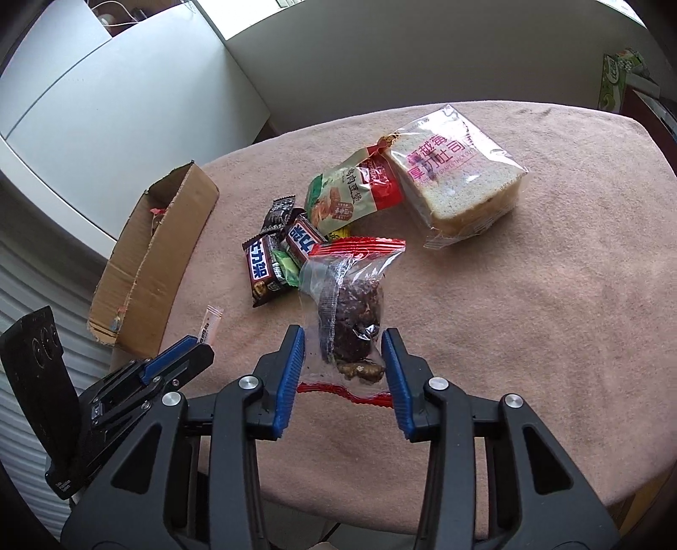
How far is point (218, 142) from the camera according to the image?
0.562 metres

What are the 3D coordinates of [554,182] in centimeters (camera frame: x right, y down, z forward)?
(18.9, -7.5, 16.2)

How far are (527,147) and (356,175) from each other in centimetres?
17.8

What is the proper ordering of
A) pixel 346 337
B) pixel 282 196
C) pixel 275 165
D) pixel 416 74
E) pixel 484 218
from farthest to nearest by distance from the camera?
pixel 416 74, pixel 275 165, pixel 282 196, pixel 484 218, pixel 346 337

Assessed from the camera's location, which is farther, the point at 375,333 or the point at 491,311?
the point at 491,311

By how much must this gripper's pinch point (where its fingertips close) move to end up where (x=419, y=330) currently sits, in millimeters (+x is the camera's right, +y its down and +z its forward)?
(50, 4, 28)

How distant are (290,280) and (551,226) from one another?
0.683 feet

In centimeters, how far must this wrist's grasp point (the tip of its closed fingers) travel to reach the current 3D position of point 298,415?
7.8

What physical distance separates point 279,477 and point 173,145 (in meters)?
0.608

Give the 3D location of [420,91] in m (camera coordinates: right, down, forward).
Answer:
(0.230, -0.500, 0.595)

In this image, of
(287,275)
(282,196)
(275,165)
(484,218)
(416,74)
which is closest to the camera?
(484,218)

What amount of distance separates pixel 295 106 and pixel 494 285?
2.643ft

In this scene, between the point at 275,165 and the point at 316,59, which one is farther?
the point at 316,59

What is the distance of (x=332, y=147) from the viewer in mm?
286

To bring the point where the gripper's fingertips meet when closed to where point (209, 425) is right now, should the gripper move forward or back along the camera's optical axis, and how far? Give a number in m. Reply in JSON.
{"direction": "back", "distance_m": 0.069}

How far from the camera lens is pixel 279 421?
0.215ft

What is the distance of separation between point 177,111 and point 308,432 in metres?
0.647

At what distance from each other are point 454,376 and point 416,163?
15.4 cm

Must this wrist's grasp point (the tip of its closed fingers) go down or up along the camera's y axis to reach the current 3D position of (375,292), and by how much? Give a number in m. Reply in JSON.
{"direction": "up", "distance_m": 0.025}

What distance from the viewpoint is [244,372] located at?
188 mm

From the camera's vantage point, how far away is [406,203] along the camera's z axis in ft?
0.632

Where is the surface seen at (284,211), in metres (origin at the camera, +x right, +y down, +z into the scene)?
(-0.055, -0.055, 0.251)

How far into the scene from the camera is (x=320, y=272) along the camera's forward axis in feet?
0.412

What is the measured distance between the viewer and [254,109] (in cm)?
67.4

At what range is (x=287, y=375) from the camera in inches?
3.23

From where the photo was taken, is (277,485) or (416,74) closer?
(277,485)

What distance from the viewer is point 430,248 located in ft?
0.540
